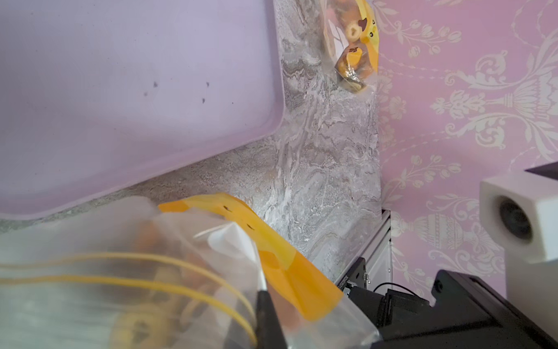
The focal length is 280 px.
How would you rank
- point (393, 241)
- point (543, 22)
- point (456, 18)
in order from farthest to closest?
point (393, 241) > point (456, 18) > point (543, 22)

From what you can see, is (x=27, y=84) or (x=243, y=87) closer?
(x=27, y=84)

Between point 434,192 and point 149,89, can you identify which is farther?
point 434,192

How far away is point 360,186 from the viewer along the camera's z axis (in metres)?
0.567

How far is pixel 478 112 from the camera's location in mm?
601

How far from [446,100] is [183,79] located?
0.608m

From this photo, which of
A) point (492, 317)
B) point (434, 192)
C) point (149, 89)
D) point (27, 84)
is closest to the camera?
point (27, 84)

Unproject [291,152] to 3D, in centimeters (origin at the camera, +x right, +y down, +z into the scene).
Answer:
(1.5, -2.8, 35.9)

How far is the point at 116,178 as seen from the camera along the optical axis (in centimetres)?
17.6

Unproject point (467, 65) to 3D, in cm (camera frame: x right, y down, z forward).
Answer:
(38.7, -21.3, 59.1)

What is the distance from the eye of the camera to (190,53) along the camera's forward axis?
21.6 centimetres

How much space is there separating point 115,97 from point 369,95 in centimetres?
52.2

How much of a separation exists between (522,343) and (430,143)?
22.95 inches

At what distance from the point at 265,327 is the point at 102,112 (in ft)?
0.523

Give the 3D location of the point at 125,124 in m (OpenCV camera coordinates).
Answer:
(-0.106, -0.032, 0.179)

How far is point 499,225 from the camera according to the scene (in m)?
0.149

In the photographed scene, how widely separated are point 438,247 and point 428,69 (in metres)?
0.392

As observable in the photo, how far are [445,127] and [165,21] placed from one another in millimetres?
633

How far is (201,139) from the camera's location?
23.3cm

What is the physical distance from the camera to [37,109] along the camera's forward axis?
0.455ft

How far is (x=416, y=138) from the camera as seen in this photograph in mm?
677

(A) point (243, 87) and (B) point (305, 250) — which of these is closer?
(A) point (243, 87)

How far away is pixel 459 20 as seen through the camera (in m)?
0.577
